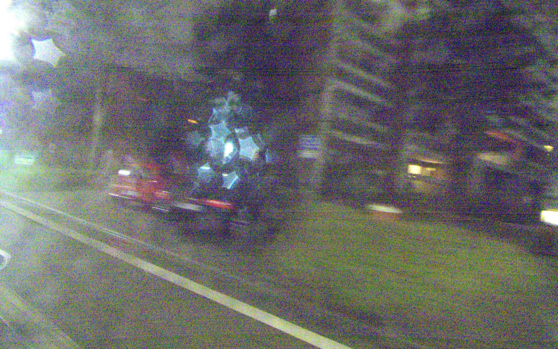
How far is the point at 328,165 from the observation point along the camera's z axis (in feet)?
47.4

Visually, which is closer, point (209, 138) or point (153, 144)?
point (209, 138)

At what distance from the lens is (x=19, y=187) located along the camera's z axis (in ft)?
34.0

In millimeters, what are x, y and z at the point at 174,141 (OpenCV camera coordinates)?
(-6757, -2497, 18260)

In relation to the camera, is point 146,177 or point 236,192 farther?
point 146,177

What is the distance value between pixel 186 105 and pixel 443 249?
52.7ft

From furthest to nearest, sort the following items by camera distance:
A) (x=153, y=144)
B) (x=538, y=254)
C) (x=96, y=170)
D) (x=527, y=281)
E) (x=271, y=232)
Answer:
(x=153, y=144)
(x=96, y=170)
(x=538, y=254)
(x=271, y=232)
(x=527, y=281)

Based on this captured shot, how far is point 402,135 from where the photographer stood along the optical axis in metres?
18.3

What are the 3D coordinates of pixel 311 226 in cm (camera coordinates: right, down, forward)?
(54, 73, 496)

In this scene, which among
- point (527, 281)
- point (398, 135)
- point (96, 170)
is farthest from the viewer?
point (398, 135)

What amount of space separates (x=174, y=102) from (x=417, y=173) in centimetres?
1820

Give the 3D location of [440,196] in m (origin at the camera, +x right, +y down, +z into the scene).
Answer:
(9.73, 0.84, 17.38)

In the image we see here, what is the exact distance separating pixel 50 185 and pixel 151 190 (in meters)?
5.62

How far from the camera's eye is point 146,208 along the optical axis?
10.1m

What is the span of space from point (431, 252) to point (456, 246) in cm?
72

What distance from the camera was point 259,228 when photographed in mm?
8805

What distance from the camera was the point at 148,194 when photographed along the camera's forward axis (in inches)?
355

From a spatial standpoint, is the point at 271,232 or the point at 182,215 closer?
the point at 182,215

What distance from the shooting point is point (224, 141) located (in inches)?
670

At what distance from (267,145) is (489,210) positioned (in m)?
11.9

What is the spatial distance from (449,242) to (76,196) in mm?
12660

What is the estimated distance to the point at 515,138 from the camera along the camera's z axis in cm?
2234

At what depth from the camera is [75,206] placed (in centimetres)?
898
